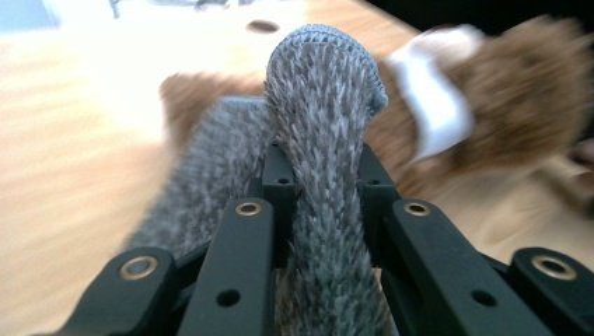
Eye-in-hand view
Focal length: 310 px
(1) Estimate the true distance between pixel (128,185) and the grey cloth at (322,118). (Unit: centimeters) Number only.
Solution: 21
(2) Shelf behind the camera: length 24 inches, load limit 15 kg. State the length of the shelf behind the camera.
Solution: 24 inches
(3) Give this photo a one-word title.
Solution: Gripping
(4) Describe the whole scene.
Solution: A dark gripper with brass-coloured fittings at its joints holds a piece of fuzzy grey fabric upright between its jaws. Behind it, out of focus, a brown furry object with a white band lies on a light wooden surface. The top right corner of the view is dark.
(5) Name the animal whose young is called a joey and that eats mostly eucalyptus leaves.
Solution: The koala
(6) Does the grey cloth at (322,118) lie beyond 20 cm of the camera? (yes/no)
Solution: no
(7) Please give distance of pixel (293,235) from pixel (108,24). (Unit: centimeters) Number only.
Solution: 48
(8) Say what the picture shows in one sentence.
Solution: A black gripper is pinching a piece of grey fabric above a pale wooden surface, with a blurry brown furry item behind it.
